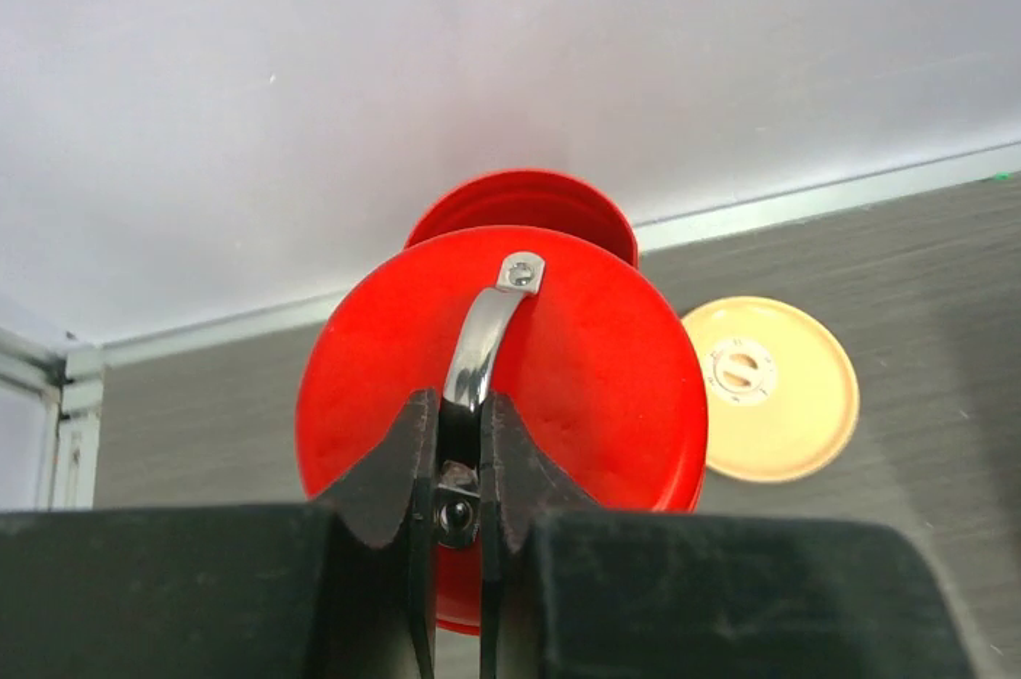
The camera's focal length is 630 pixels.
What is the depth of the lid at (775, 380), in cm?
38.7
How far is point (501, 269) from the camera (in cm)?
16.5
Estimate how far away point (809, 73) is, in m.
0.34
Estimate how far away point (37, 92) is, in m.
0.28
